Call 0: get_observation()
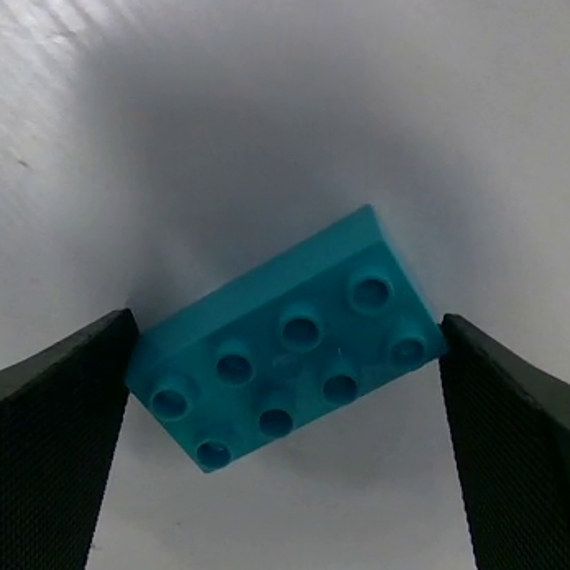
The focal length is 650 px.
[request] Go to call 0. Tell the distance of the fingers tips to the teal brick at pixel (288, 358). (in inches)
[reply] ~0.7 in
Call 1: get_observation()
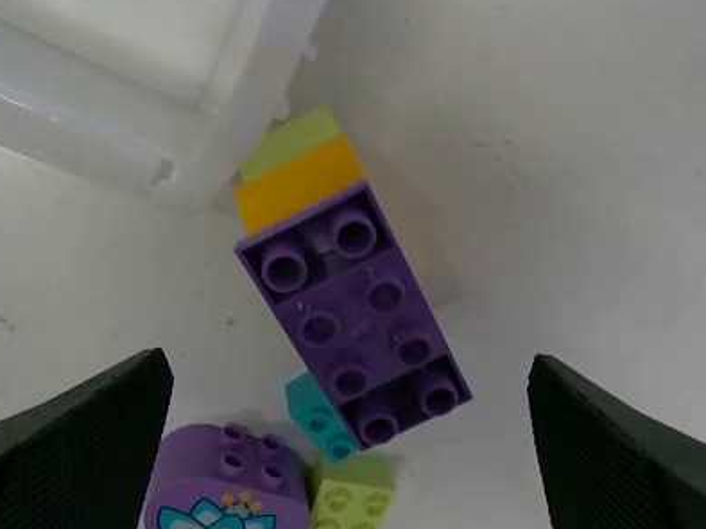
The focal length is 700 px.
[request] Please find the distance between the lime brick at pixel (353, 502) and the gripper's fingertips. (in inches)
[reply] ~5.9 in
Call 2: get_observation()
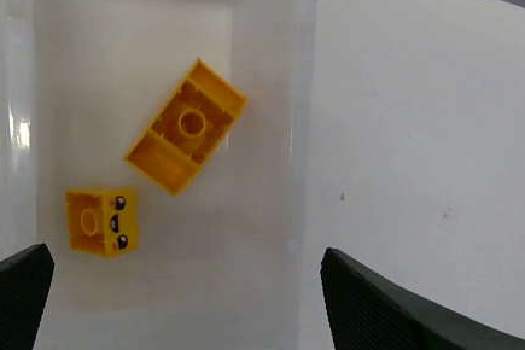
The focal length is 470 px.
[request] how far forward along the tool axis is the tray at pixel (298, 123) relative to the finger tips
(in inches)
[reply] ~2.7 in
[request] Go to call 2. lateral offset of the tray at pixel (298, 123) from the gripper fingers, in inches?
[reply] 1.7 in to the right
